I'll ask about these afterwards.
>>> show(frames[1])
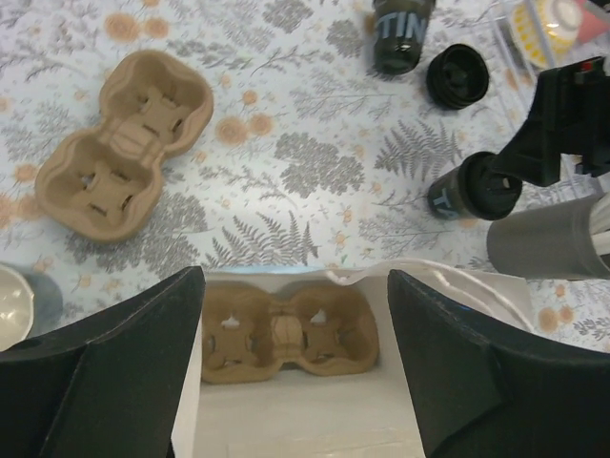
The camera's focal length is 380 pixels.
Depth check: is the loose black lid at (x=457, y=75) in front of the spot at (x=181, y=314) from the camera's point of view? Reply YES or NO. NO.
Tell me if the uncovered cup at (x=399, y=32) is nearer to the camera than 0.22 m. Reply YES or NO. NO.
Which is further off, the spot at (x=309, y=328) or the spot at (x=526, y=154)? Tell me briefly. Probably the spot at (x=309, y=328).
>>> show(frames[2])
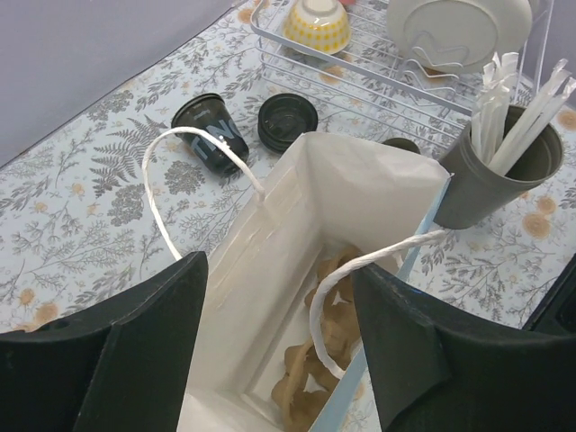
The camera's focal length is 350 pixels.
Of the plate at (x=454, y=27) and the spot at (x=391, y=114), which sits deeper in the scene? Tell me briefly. The spot at (x=391, y=114) sits farther back.
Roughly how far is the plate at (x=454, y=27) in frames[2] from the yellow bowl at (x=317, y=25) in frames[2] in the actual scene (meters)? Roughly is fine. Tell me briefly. 0.20 m or so.
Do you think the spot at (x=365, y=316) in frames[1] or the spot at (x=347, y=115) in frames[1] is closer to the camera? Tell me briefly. the spot at (x=365, y=316) in frames[1]
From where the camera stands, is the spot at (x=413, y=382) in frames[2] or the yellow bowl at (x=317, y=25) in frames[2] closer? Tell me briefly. The spot at (x=413, y=382) in frames[2] is the nearer one.
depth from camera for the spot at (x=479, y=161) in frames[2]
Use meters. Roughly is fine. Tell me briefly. It's roughly 0.39 m from the lens.
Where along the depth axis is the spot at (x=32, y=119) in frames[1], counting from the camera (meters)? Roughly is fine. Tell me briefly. Estimated at 0.42 m.
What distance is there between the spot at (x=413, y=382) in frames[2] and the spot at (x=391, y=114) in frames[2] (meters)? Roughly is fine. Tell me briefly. ~0.57 m
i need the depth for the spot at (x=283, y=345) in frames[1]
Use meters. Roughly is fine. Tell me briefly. It's roughly 0.41 m from the lens.
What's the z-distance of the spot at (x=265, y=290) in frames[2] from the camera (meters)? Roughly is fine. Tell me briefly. That's 0.35 m.
